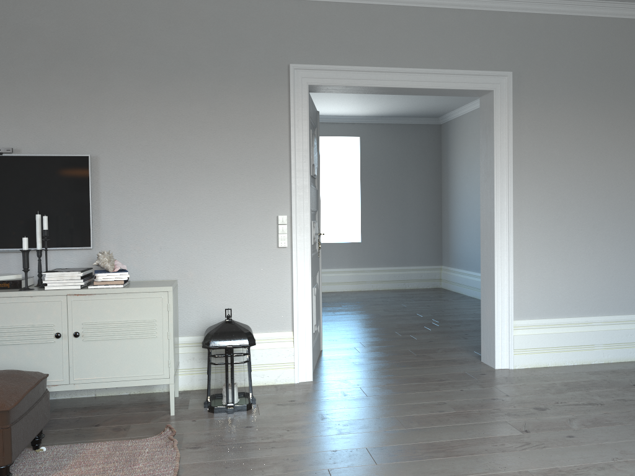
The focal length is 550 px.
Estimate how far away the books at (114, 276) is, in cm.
329.3
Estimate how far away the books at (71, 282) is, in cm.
325.1
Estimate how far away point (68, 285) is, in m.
3.248
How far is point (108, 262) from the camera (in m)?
3.230
